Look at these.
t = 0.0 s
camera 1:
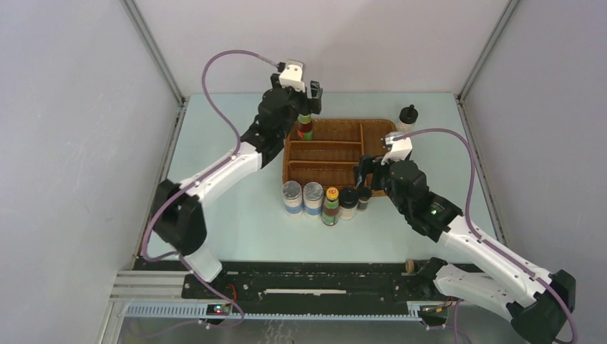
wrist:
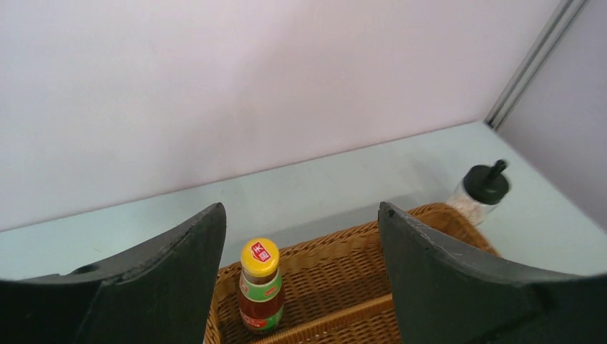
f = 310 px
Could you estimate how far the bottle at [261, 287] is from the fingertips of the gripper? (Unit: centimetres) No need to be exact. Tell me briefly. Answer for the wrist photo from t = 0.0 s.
My estimate: 16cm.
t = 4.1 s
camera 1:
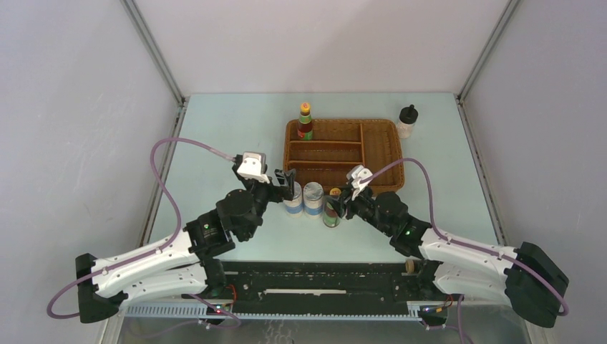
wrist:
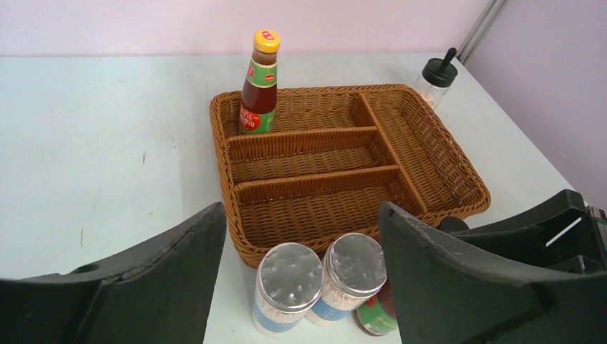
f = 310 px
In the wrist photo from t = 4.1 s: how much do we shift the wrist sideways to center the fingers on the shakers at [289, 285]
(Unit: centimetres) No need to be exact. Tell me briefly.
Maybe 1cm to the left.
